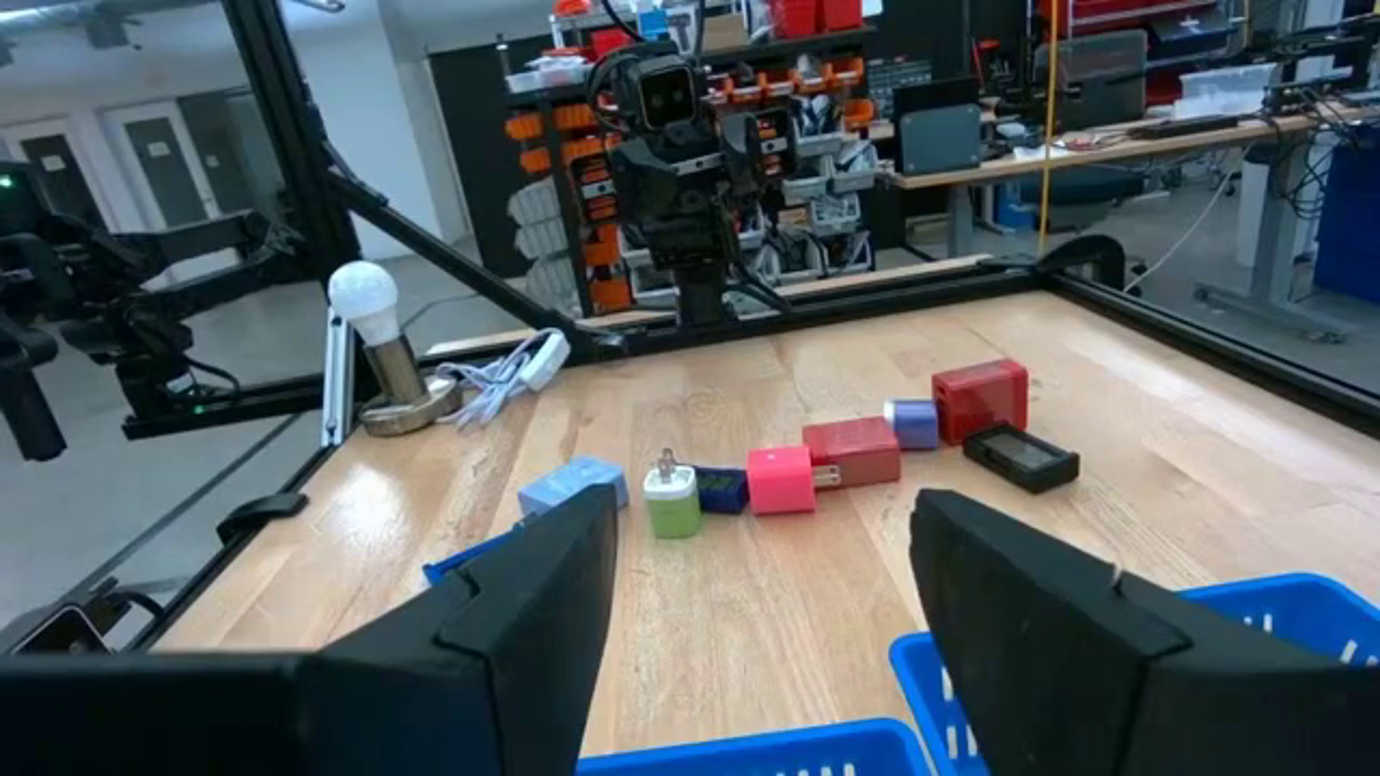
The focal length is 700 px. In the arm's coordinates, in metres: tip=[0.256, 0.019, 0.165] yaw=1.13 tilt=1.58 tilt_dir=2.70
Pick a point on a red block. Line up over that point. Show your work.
Red block: at (980, 391)
Going straight down, the gripper lands: below the picture
Gap right in the picture ≈ 0.158 m
Gap up in the picture ≈ 0.329 m
Picture right, in the arm's axes = (cos(yaw), sin(yaw)) = (cos(1.13), sin(1.13)) = (0.427, 0.904)
Picture up, in the arm's axes = (-sin(yaw), cos(yaw)) = (-0.904, 0.427)
Move = gap right · picture right + gap up · picture up = 0.158 · (0.427, 0.904) + 0.329 · (-0.904, 0.427) = (-0.230, 0.283) m
New position = tip + move = (0.256, 0.019) + (-0.230, 0.283) = (0.026, 0.302) m
Distance to move = √((-0.230)² + 0.283²) = 0.365 m
Already lined up (within 0.02 m)? 0.365 ≥ 0.02, so no
